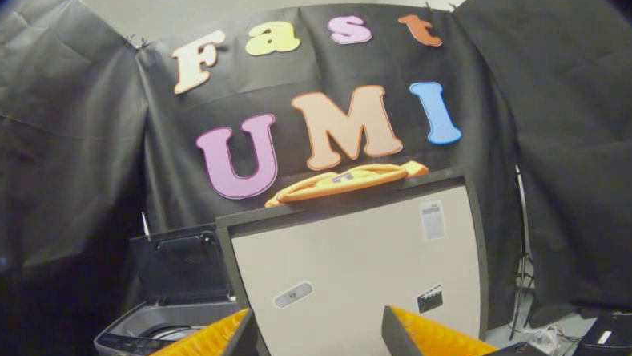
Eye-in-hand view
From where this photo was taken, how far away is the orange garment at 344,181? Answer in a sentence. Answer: In this image, the depth of the orange garment at 344,181 is roughly 31.7 cm.
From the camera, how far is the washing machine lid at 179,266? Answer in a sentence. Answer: Seen from the camera, the washing machine lid at 179,266 lies at a depth of 57.8 cm.
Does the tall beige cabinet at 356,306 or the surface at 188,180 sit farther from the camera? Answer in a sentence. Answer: From the camera's viewpoint, the farther of the tall beige cabinet at 356,306 and the surface at 188,180 is the surface at 188,180.
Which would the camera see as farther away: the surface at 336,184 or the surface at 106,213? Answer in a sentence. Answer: Out of the surface at 336,184 and the surface at 106,213, the one further from the camera is the surface at 106,213.
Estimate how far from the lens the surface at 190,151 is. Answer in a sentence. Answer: In this image, the depth of the surface at 190,151 is roughly 88.4 cm.
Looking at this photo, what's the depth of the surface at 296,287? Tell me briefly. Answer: The surface at 296,287 is at a depth of 31.8 cm.
